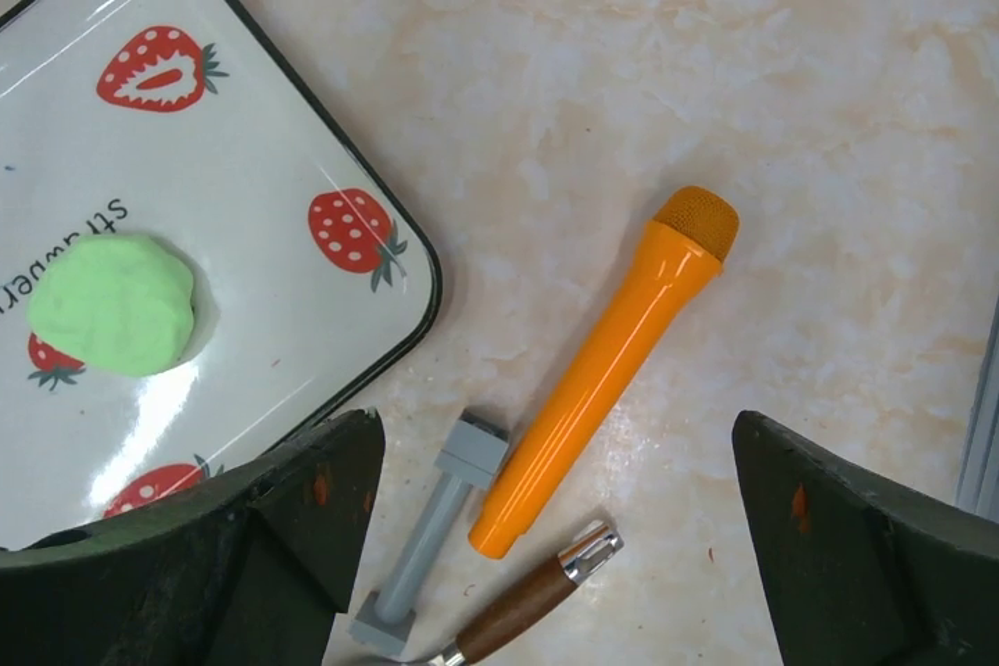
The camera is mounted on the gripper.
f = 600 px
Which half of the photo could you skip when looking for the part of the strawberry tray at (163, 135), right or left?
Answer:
right
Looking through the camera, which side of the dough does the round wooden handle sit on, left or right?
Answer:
right
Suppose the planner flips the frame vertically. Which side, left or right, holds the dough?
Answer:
left
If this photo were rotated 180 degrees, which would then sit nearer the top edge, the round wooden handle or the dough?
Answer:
the round wooden handle
